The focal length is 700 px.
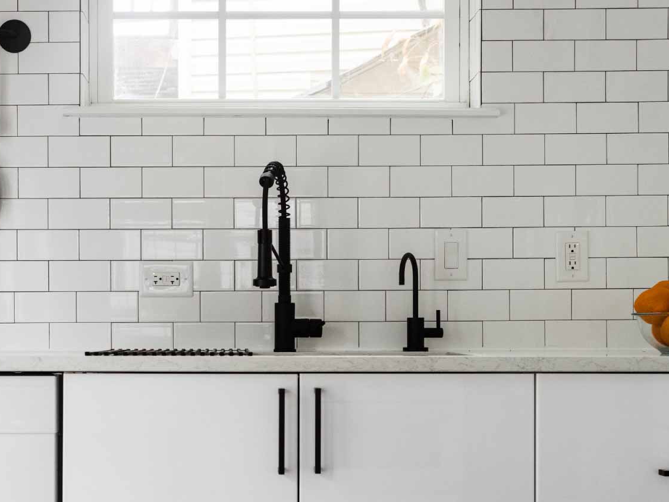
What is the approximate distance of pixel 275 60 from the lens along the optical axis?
7.58ft

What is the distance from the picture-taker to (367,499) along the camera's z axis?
161 cm

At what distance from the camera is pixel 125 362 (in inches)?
62.4

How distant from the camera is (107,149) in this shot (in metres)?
2.15

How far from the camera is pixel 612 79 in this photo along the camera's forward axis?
2.20m

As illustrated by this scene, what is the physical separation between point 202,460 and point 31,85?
4.27 feet

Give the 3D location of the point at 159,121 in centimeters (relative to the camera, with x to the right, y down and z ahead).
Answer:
(-54, -40, 216)

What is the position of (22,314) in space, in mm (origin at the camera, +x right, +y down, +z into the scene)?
(-955, 196, 2123)

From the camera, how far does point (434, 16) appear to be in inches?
91.4

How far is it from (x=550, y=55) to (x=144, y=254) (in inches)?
55.1

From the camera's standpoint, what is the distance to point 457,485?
1614mm

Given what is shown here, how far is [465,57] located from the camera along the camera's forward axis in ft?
7.50

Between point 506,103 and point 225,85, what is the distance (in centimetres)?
90

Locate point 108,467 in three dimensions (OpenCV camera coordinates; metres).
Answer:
(-0.51, 0.49, 1.58)

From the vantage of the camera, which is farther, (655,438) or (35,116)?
(35,116)

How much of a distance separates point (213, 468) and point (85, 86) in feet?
4.21

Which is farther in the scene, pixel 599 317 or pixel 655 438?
pixel 599 317

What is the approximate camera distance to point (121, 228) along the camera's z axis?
2150 mm

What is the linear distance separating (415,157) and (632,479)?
3.53 ft

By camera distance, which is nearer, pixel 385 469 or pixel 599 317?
pixel 385 469

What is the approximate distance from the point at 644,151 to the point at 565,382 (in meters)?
0.94
